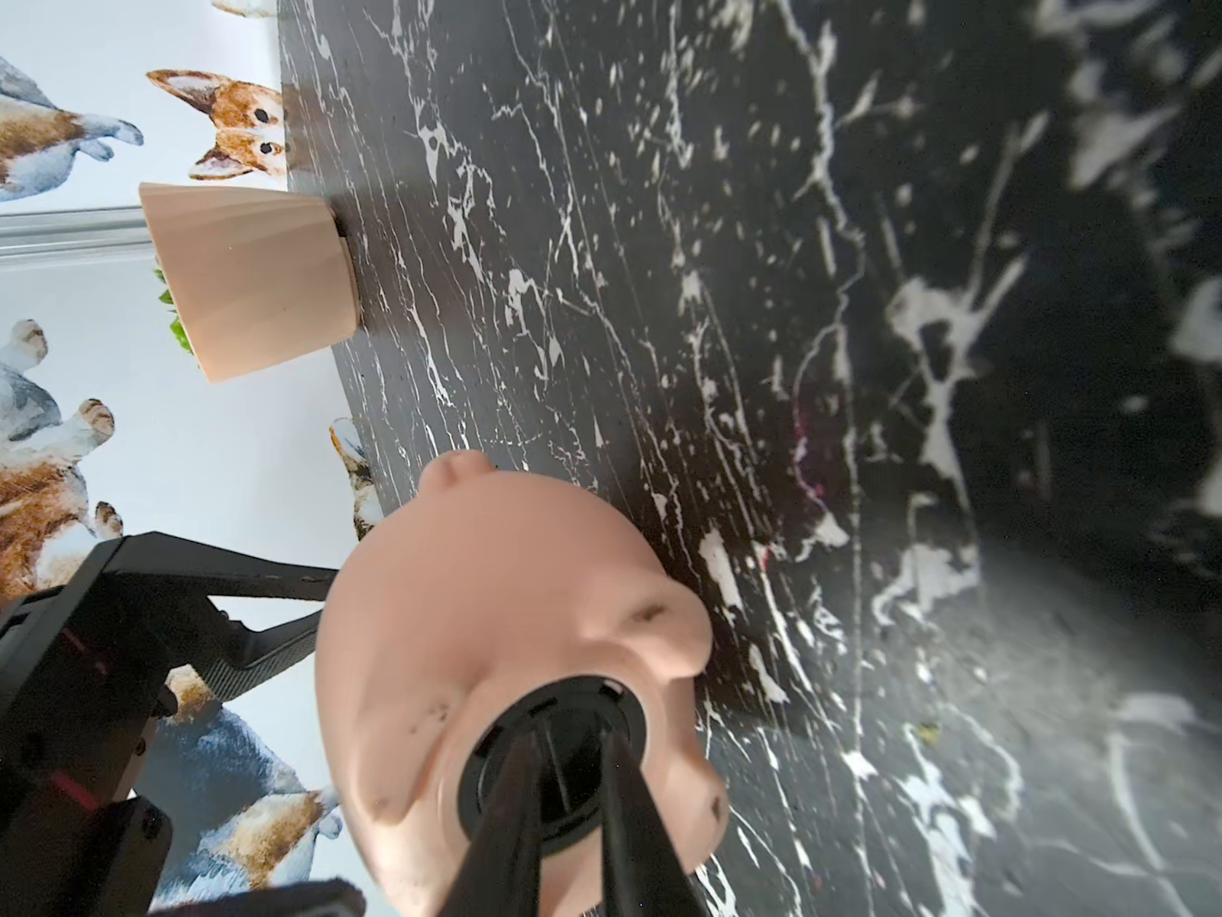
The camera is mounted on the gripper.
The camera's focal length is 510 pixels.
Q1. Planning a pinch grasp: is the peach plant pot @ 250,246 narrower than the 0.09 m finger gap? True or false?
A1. false

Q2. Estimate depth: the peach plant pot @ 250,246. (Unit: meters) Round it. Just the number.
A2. 0.36

